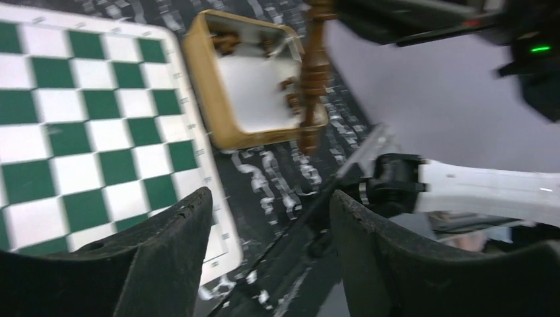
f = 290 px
Operator: How far is the tan tray at pixel (206, 92) from the end effector fingertips? Report lengths in meters. Roughly is fine. Return JSON.
Robot: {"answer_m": 0.27}
